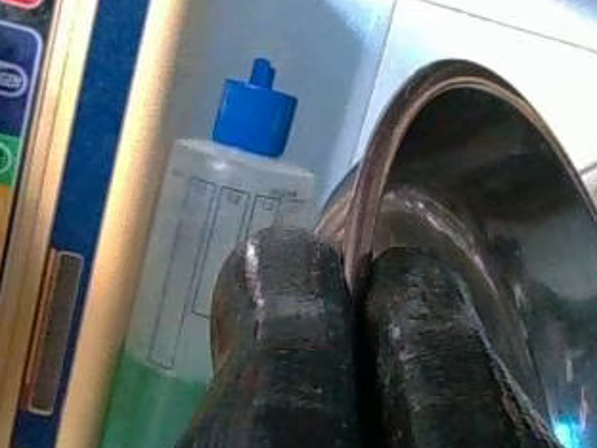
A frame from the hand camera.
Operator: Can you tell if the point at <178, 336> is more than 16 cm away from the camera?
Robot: yes
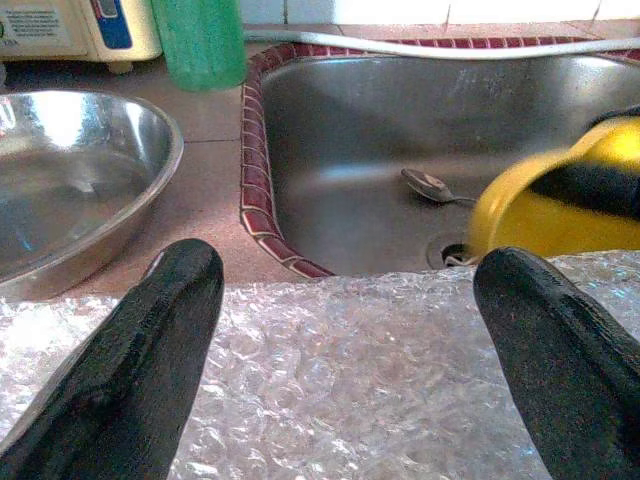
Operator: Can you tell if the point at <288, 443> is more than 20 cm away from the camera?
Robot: no
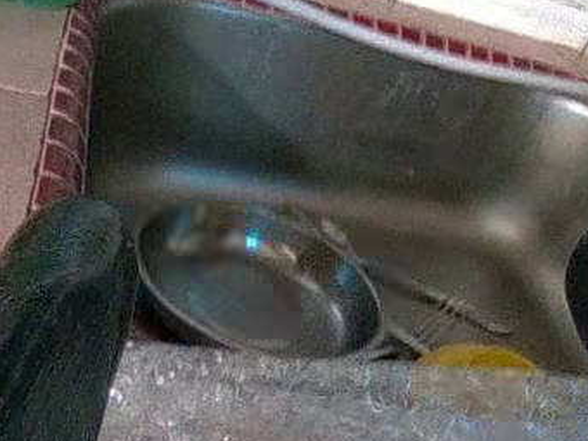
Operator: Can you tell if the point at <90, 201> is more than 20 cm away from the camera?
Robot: no
